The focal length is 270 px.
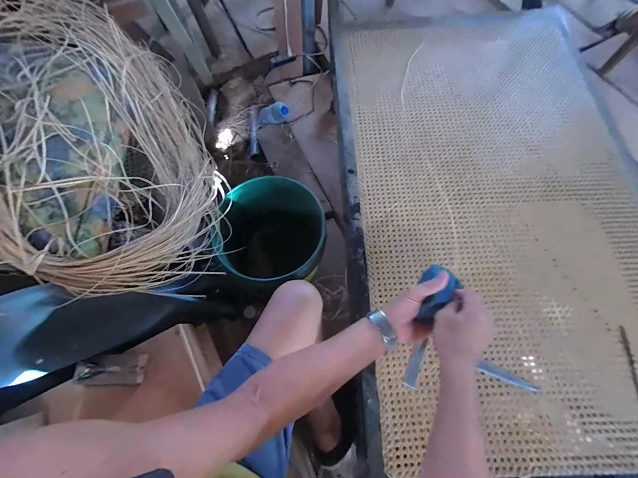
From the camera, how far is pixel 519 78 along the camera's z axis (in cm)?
82.4

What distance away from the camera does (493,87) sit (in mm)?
816

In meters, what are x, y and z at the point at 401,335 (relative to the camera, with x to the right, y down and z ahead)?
(0.134, 0.155, 0.440)

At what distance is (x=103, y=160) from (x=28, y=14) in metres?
0.389

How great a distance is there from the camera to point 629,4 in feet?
4.623

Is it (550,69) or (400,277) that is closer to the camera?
(400,277)

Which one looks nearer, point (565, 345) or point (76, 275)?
point (76, 275)

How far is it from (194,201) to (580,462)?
881mm

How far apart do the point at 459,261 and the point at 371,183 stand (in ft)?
0.920

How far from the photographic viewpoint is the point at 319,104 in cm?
123.5

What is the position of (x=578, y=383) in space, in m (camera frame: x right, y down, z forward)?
(0.502, 0.280, 0.526)

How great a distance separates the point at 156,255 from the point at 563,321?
83.3 cm

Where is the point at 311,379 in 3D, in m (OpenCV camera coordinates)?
(-0.010, 0.202, 0.392)

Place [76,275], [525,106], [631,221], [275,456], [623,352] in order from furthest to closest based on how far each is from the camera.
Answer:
[525,106] → [631,221] → [623,352] → [275,456] → [76,275]

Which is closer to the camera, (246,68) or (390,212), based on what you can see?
(390,212)

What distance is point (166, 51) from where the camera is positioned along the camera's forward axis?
1.373 meters

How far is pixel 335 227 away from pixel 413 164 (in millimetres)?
398

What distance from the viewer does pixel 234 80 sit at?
1387 millimetres

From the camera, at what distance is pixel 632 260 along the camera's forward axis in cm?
63.7

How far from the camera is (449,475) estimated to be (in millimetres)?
313

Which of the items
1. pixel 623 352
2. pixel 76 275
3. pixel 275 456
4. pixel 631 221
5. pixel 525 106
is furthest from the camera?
pixel 525 106

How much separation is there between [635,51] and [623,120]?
11.06 inches

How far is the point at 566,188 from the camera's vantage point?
0.679 m
